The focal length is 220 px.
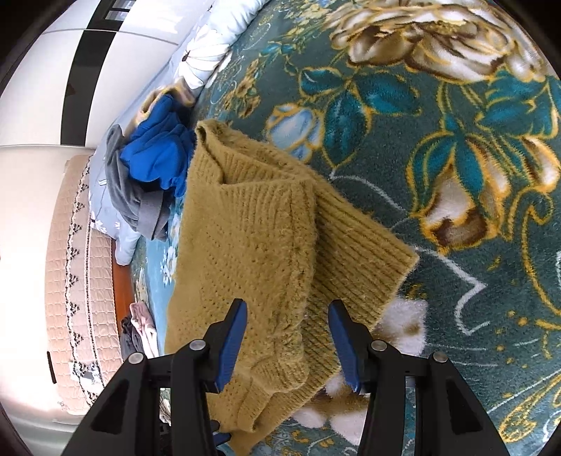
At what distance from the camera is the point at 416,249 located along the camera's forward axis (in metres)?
0.100

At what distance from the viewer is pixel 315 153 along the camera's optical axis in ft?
0.498

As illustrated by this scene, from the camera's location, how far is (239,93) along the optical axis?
0.810 ft

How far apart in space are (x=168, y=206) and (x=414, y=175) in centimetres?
42.5

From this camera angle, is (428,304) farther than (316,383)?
No

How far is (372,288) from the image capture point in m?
0.107

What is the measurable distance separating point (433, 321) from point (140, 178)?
43.1 centimetres

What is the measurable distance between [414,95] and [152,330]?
2.636 feet

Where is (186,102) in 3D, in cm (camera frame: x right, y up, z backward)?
(-20.6, 30.5, -35.1)

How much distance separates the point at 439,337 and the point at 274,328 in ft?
0.325

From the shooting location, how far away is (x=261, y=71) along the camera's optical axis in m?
0.213

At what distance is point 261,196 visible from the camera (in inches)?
5.56

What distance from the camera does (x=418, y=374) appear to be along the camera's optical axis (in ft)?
0.198

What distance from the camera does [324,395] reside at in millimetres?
134

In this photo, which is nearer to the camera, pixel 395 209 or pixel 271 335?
pixel 395 209

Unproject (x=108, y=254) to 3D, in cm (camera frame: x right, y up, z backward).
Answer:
(-101.8, -5.4, -94.7)

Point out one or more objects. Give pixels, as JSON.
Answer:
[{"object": "white floral pillow", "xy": [207, 52]}, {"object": "beige quilted cover", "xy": [70, 280]}]
